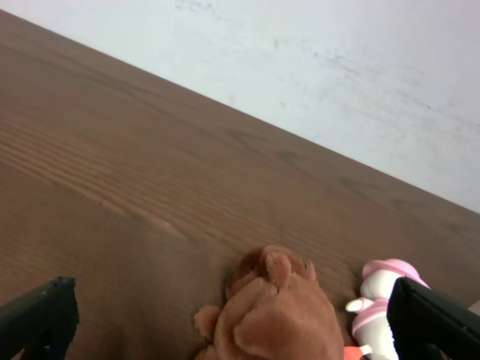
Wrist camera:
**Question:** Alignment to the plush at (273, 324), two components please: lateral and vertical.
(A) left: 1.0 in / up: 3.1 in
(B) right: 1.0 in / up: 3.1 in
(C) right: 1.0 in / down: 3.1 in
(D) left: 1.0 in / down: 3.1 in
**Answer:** C

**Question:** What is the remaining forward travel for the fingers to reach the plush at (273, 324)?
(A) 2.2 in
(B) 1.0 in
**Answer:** A

